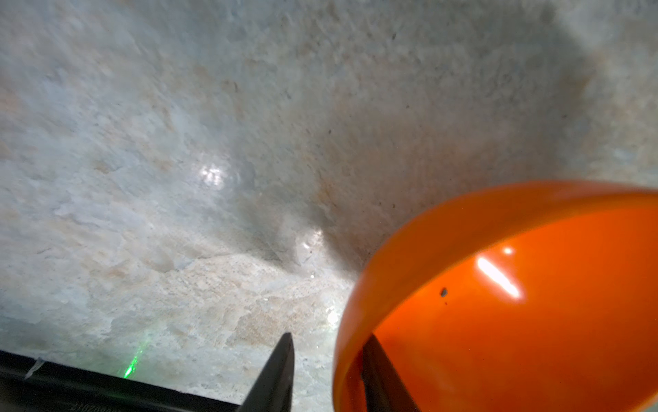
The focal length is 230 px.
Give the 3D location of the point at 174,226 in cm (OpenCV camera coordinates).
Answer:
(-6.5, 0.6, 10.1)

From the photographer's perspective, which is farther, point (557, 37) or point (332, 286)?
point (332, 286)

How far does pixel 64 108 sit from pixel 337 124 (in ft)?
0.310

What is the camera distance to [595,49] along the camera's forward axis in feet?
0.266

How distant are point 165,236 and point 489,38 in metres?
0.144

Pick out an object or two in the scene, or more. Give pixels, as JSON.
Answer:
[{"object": "orange bowl", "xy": [499, 304]}]

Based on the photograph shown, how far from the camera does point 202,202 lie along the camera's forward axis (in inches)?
3.82

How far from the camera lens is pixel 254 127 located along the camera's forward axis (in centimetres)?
8.6

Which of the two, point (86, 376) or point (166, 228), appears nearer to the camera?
point (166, 228)

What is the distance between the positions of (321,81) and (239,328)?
125 mm

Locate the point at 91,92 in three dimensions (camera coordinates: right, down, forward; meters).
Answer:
(-0.078, -0.038, 0.078)

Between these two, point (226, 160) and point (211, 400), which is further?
point (211, 400)

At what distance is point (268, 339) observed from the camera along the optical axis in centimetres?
13.6

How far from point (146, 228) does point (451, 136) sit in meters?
0.133

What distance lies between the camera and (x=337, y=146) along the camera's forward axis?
3.55 inches

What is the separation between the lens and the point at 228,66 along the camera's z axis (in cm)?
7.7

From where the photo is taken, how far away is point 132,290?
0.376 feet

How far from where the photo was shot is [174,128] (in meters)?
0.084
